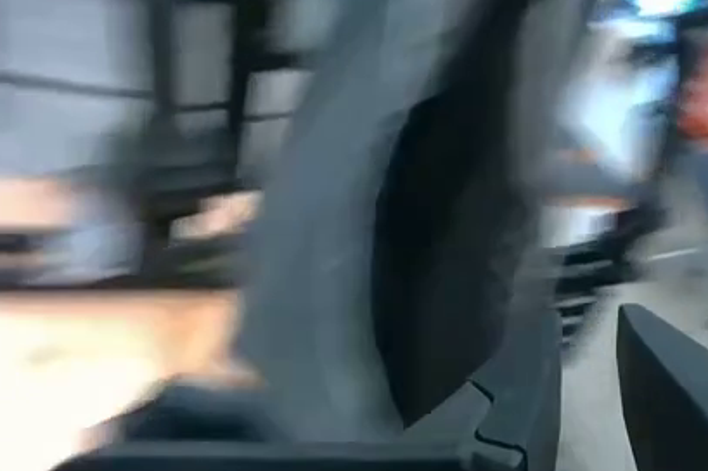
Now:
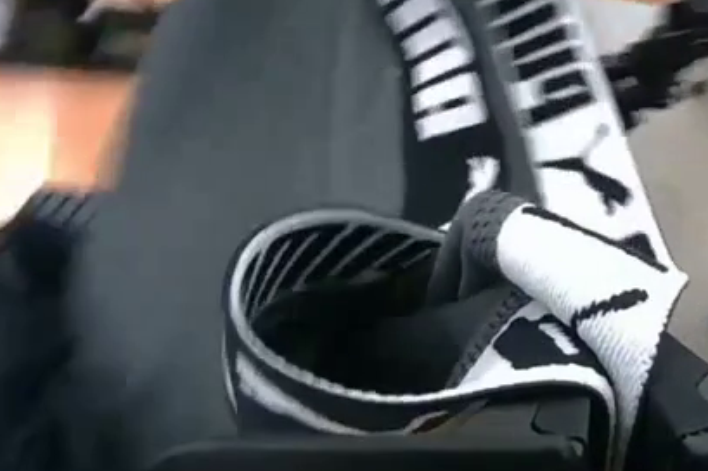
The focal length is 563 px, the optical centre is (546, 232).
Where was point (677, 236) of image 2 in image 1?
hidden
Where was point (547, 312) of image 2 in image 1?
moved
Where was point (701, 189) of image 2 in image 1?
hidden
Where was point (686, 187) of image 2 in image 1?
hidden
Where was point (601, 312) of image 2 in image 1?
moved
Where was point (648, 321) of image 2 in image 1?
moved
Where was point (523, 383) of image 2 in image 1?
moved
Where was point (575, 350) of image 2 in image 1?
moved
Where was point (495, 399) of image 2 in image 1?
on the gripper
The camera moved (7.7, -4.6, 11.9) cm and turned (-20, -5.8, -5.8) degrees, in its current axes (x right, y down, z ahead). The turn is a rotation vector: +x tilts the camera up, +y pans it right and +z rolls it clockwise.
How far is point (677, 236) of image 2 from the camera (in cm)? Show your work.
In image 1: hidden, so can't triangulate
Depth by eye: about 175.7 cm
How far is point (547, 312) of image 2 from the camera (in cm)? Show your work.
In image 1: it moved, so can't triangulate
Depth by eye: about 9.5 cm
